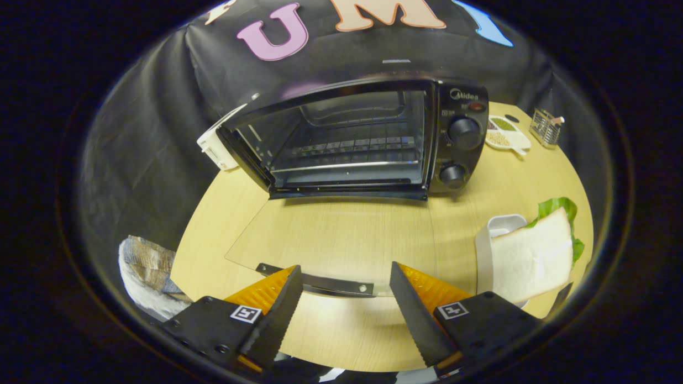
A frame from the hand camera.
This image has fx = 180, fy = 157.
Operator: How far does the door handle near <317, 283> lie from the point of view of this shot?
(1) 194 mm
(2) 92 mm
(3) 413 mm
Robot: 1
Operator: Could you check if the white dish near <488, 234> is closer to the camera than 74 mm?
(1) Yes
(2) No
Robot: 2
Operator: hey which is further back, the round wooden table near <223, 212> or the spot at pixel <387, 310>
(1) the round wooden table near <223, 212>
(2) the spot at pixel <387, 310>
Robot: 1
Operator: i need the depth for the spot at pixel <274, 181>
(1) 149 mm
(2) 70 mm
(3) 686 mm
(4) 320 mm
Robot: 4
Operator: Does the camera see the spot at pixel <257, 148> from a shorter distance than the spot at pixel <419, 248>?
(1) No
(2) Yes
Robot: 1
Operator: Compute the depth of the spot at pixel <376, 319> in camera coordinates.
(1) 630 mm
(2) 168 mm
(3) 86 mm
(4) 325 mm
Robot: 2
